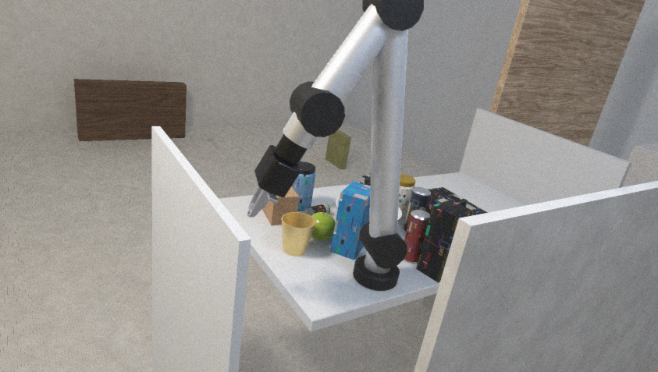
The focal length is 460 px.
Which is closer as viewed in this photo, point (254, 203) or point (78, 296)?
point (254, 203)

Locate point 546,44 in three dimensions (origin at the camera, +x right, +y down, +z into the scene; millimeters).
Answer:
(942, -611, 1970)

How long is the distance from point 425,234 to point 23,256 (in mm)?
1901

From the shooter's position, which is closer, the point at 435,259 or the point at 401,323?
the point at 435,259

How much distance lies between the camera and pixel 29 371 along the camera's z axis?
5.014ft

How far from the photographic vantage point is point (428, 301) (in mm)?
2175

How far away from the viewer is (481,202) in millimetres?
1653

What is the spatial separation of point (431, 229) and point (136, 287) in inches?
57.37

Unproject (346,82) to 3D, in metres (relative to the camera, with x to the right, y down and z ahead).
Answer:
(0.032, -0.187, 0.820)

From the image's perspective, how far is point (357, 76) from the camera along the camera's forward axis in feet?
2.723

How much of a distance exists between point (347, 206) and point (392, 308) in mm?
1178

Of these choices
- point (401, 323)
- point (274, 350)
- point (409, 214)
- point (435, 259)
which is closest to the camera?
point (435, 259)

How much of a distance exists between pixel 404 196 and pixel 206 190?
0.687m

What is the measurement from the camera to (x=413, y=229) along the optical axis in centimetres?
115.3

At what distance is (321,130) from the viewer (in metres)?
0.823

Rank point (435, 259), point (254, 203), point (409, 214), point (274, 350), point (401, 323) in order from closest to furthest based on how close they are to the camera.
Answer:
point (254, 203) → point (435, 259) → point (409, 214) → point (274, 350) → point (401, 323)

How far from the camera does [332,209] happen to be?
1414 millimetres

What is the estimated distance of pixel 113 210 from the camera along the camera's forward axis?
258.8 centimetres

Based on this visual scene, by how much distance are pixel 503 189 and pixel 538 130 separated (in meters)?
0.264

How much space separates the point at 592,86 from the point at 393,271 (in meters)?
1.842

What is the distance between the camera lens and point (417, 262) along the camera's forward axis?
115.6cm

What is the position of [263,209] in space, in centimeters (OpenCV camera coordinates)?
(-19.1, 6.8, 132.6)

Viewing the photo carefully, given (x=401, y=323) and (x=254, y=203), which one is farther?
(x=401, y=323)
